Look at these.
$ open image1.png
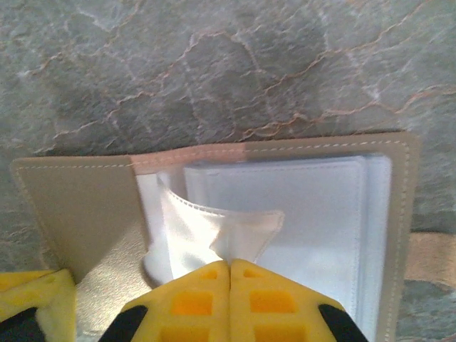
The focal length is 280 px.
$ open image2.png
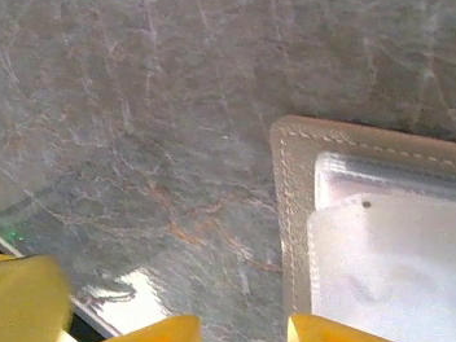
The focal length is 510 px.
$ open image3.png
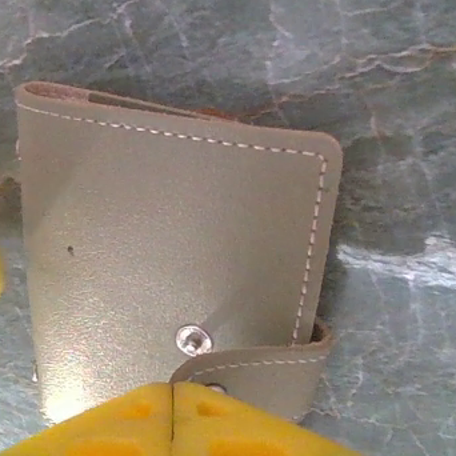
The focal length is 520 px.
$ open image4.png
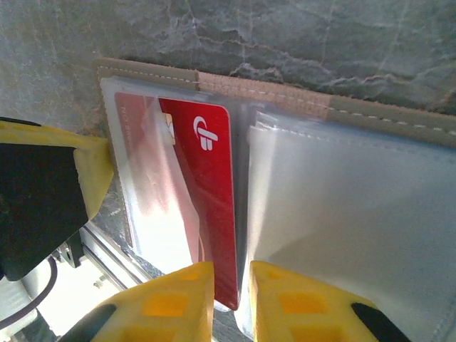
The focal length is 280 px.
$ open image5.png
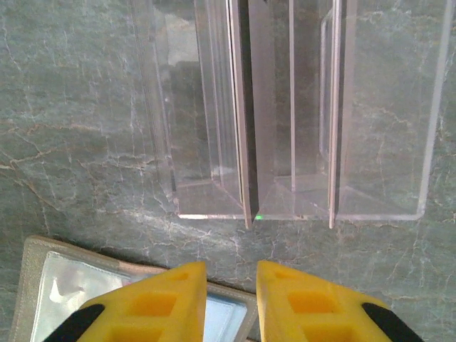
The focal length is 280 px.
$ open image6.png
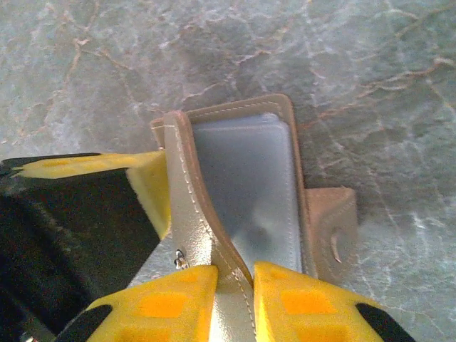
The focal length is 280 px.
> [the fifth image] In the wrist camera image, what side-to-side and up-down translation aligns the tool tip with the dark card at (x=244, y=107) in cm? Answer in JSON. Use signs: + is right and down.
{"right_cm": 0.4, "down_cm": -5.0}
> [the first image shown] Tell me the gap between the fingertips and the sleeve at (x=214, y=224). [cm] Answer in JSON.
{"value_cm": 2.5}
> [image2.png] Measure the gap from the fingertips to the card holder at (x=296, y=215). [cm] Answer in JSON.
{"value_cm": 5.1}
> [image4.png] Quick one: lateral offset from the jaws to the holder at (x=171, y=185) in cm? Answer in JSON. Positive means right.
{"right_cm": -2.5}
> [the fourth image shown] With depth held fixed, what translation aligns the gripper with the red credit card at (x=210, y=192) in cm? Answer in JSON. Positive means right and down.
{"right_cm": -0.8, "down_cm": -2.0}
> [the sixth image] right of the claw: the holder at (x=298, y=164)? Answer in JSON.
{"value": true}
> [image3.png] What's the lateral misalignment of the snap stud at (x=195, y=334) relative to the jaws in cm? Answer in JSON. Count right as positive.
{"right_cm": 0.4}
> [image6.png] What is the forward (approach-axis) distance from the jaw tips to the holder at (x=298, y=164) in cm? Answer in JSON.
{"value_cm": 3.0}
